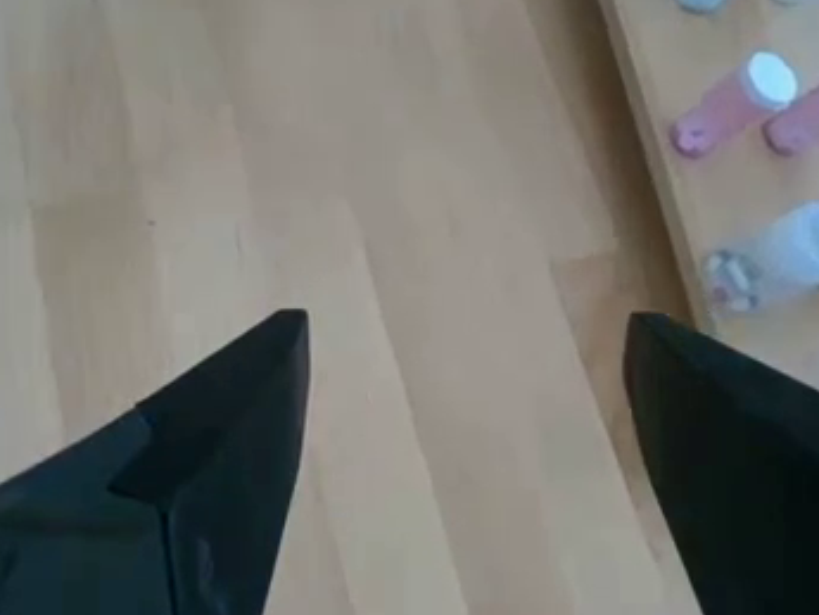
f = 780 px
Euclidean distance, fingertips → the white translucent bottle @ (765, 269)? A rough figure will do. The white translucent bottle @ (765, 269) sits 11 inches from the gripper's fingertips.
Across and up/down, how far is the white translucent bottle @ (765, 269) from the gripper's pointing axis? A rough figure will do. To line the gripper up with the white translucent bottle @ (765, 269) in its own frame, it should move 6 inches to the right and 4 inches down.
